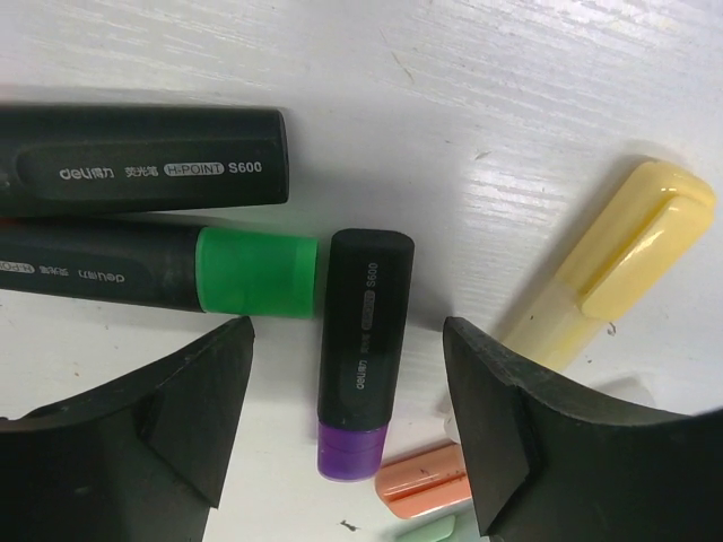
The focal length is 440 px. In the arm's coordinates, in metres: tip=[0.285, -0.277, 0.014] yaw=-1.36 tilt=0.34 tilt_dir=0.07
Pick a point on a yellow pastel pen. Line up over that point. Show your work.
Yellow pastel pen: pixel (659, 213)
Going straight down, the gripper lands at: (347, 325)
Gap right in the image ≈ 0.082 m
Gap up in the image ≈ 0.047 m
Image right, in the arm's axes = (cos(yaw), sin(yaw)) = (cos(-1.36), sin(-1.36)) = (0.209, -0.978)
Image up, in the arm's axes = (-sin(yaw), cos(yaw)) = (0.978, 0.209)
Move = gap right · image right + gap up · image up = 0.082 · (0.209, -0.978) + 0.047 · (0.978, 0.209) = (0.063, -0.070) m
New position = tip + move = (0.285, -0.277) + (0.063, -0.070) = (0.348, -0.347) m
Length of the move = √(0.063² + (-0.070)²) = 0.094 m
Lined up to begin with (within 0.02 m)? 0.094 ≥ 0.02, so no
